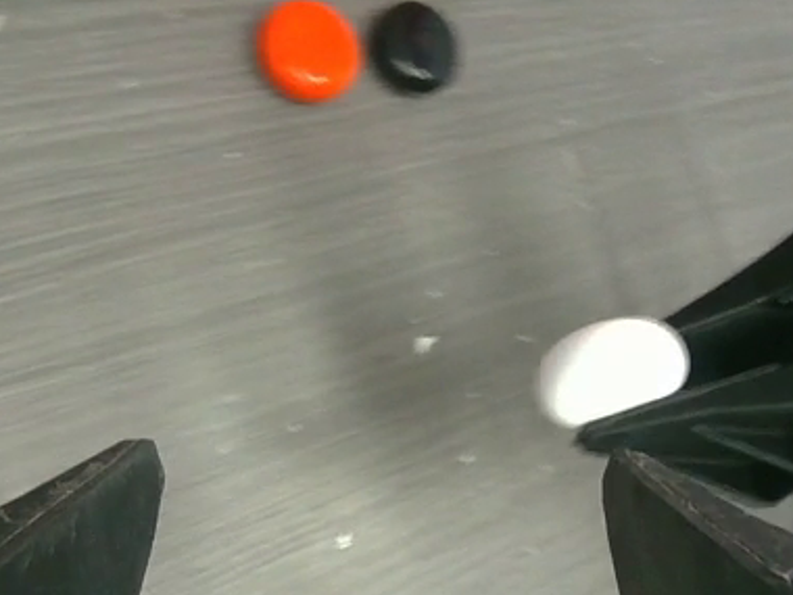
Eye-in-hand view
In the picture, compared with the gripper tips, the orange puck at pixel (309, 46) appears higher.
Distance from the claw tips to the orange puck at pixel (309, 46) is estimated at 29.7 cm.
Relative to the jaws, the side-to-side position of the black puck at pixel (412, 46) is 1.2 cm to the right.
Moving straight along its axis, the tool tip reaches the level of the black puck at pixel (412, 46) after 31.1 cm.
